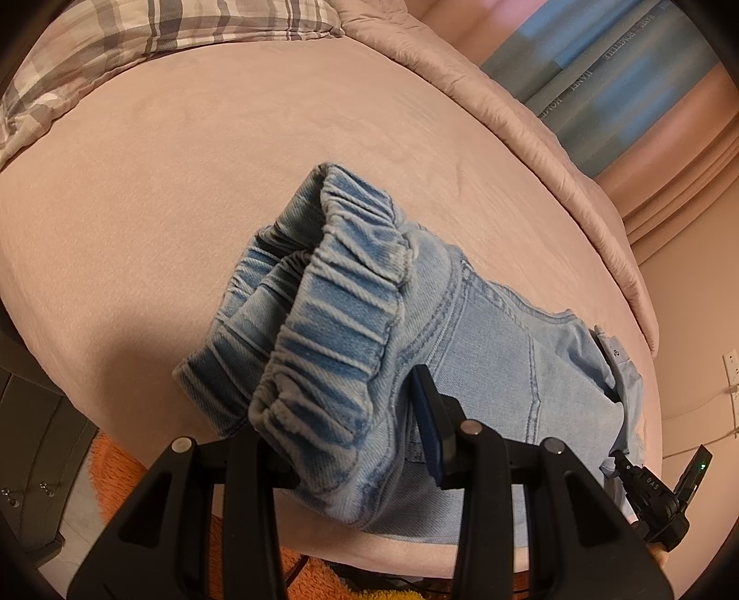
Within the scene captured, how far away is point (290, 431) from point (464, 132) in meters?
0.489

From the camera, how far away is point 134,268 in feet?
0.285

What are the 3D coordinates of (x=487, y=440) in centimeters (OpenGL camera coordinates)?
(3.4, -3.9, -6.9)

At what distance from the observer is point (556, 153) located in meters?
0.721

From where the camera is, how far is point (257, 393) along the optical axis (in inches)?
2.92

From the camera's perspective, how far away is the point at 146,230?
3.74 inches

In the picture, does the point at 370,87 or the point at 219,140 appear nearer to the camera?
the point at 219,140

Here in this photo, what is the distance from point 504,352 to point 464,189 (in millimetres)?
178

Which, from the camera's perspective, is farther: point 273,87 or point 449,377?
point 273,87

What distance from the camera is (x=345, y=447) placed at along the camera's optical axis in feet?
0.231

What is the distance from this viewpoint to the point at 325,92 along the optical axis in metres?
0.233

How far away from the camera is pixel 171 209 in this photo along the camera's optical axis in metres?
0.105

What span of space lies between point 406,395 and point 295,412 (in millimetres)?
51

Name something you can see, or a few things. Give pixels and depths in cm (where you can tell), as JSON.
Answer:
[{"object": "elastic waistband", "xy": [333, 324], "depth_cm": 8.1}, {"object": "pink bed", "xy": [185, 185], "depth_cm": 11.4}, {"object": "orange rug", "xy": [139, 471]}, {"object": "plaid pillow", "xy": [114, 51]}, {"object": "rolled pink duvet", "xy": [553, 151]}]

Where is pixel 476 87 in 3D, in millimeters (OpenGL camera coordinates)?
(252, 494, -476)

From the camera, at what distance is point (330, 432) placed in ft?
0.230

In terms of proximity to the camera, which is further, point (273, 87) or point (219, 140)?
point (273, 87)

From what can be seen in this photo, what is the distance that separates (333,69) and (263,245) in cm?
33.8
